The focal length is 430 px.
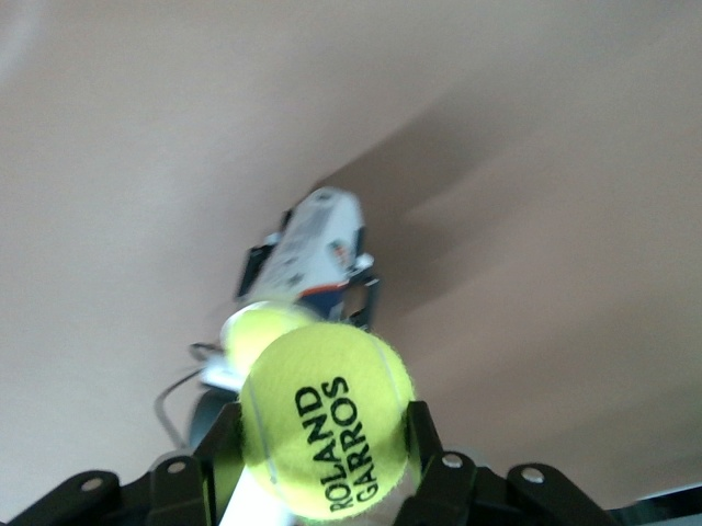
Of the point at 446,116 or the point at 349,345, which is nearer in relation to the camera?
the point at 349,345

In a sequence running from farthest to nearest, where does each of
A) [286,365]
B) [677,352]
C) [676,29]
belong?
[677,352], [676,29], [286,365]

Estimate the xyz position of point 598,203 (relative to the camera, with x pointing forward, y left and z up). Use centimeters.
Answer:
(43.7, -25.4, 6.4)

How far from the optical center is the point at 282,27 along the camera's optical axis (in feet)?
1.23

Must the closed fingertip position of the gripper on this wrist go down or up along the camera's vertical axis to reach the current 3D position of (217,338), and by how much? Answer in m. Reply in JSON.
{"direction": "down", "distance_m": 0.046}

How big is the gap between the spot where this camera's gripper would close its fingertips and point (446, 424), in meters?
0.56

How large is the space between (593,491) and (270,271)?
2.458 feet

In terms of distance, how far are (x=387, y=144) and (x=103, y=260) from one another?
397 mm

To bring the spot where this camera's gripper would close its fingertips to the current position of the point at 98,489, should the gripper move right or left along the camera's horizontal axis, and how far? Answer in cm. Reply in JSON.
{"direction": "left", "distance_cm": 5.1}

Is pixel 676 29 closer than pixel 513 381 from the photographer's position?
Yes

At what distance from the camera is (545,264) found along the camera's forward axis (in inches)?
19.07

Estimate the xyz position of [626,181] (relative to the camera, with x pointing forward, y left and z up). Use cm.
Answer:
(42.1, -27.3, 8.3)

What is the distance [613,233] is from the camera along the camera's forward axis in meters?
0.45

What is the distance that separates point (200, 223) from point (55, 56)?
0.686ft

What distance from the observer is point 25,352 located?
26.63 inches

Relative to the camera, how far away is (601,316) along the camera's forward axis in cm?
51.7

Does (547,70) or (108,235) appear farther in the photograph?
(108,235)

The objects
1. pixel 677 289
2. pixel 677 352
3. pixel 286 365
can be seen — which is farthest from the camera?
pixel 677 352

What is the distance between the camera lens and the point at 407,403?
0.469ft

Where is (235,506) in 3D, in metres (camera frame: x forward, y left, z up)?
(0.336, 0.094, -0.193)

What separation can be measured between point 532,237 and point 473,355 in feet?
0.63

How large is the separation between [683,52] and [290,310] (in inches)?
15.33

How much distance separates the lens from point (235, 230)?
0.50 metres

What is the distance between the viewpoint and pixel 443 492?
9.8 centimetres

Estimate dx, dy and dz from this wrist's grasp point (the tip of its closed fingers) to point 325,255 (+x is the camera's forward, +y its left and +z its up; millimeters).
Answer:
(171, 11, 67)

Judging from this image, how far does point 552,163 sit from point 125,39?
427mm

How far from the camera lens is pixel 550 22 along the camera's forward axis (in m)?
0.35
